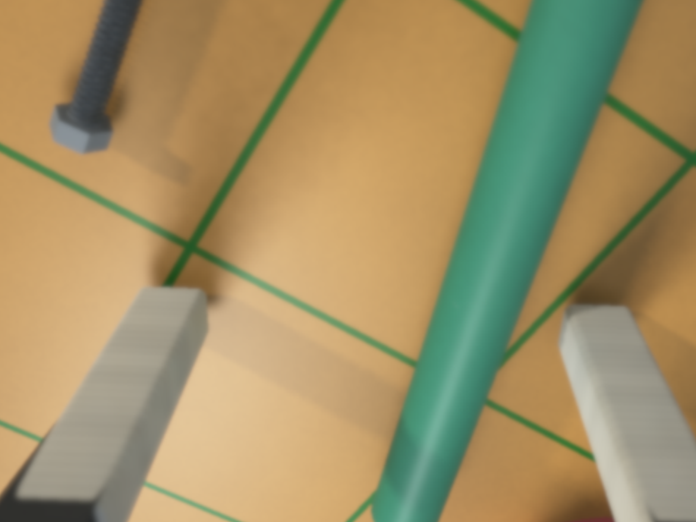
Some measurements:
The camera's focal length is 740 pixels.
Prompt: Based on this photo, what's the distance between the surface at column 315, row 195 and the marker at column 525, row 173? Give it in centimeters.
Response: 2.9 cm

Prompt: I want to know how far the marker at column 525, row 173 is from the camera. Give it in centimeters.
Response: 8.2 cm

Prompt: From where the camera is, is the bolt at column 116, row 24 the more distant one compared to the surface at column 287, row 486? Return a boolean.
Response: False

Prompt: farther from camera: the surface at column 283, row 512 than the surface at column 405, row 31? Return a boolean.
Response: True

Prompt: What depth does the camera see the surface at column 315, row 195 at? Give it in centimeters.
Response: 9.8 cm

Prompt: how far away is the surface at column 648, row 97 from the camera in this shot
Give it in centimeters.
Response: 8.7 cm

Prompt: Along the viewing direction, how far away is the surface at column 570, row 25? Give it in centimeters.
Response: 7.3 cm

Prompt: Measure the straight-line distance from the bolt at column 116, row 24 to the surface at column 570, row 25. Give it in centimeters.
Response: 4.9 cm

